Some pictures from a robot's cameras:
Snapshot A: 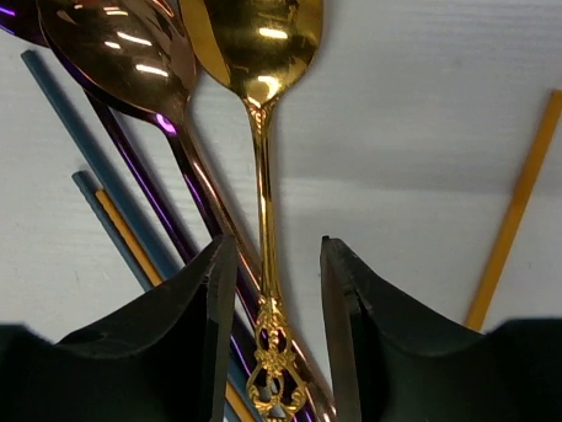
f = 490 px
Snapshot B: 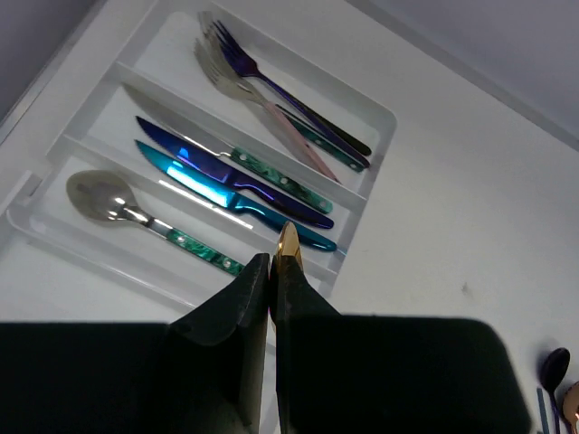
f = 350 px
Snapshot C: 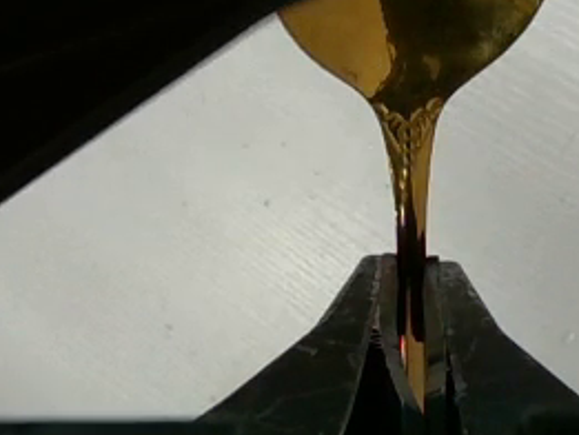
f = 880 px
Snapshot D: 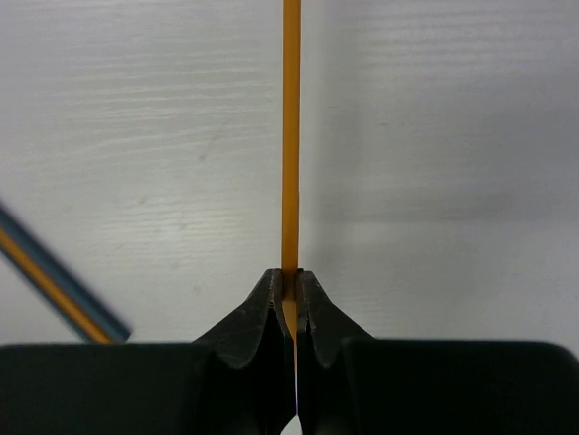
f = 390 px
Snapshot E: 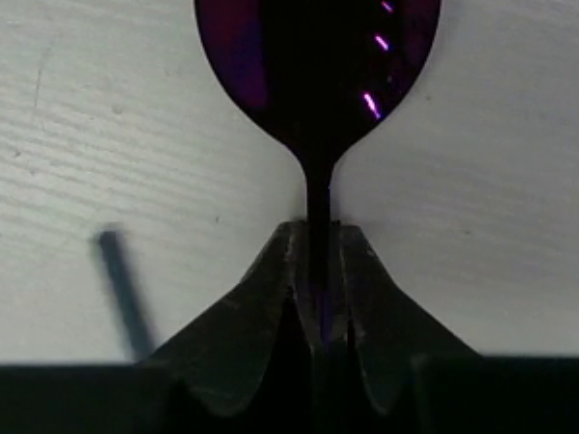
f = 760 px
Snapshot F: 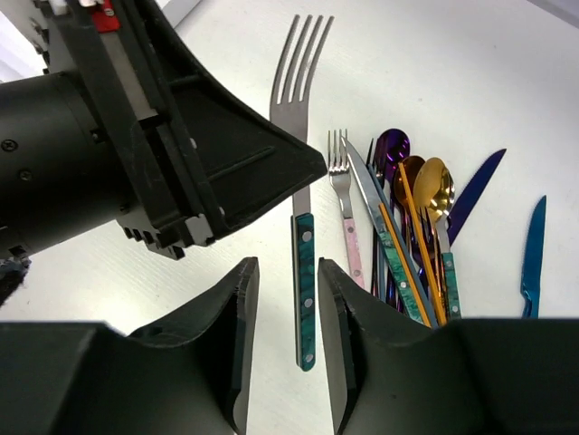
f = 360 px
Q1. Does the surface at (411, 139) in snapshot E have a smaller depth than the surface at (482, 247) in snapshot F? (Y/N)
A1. Y

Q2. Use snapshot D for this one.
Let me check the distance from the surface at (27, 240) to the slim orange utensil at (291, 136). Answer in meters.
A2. 0.141 m

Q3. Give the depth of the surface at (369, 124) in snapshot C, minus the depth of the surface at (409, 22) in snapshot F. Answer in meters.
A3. -0.122 m

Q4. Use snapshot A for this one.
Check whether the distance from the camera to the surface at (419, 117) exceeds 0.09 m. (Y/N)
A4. Y

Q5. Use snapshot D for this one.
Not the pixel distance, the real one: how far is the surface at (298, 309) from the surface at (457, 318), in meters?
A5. 0.118 m

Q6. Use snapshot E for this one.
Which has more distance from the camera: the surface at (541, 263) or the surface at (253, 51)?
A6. the surface at (541, 263)

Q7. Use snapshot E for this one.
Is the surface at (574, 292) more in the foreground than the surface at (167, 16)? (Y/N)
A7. N

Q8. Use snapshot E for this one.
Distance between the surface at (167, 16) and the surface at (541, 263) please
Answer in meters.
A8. 0.086 m

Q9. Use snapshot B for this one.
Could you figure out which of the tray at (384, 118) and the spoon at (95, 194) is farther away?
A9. the tray

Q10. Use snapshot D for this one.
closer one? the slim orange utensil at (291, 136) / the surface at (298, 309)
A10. the surface at (298, 309)

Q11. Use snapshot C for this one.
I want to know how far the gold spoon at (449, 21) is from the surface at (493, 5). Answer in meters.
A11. 0.007 m

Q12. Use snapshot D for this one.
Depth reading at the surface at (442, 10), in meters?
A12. 0.137 m

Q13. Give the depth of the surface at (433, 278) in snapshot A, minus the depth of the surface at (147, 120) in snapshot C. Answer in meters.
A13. -0.195 m

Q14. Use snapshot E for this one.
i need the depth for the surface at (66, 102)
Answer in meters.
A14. 0.139 m

